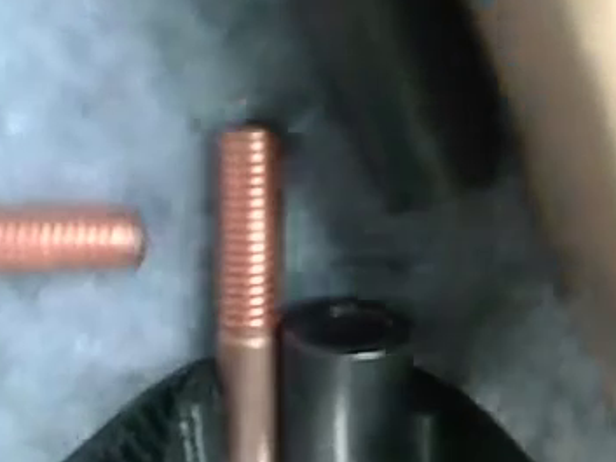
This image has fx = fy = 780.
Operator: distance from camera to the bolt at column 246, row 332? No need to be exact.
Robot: 10 centimeters
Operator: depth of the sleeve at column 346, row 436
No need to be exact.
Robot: 10 centimeters
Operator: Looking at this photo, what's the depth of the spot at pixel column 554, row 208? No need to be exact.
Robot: 10 centimeters
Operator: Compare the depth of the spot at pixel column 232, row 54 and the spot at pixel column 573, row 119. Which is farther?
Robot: The spot at pixel column 232, row 54
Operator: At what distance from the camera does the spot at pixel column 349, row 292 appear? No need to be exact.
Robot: 12 centimeters
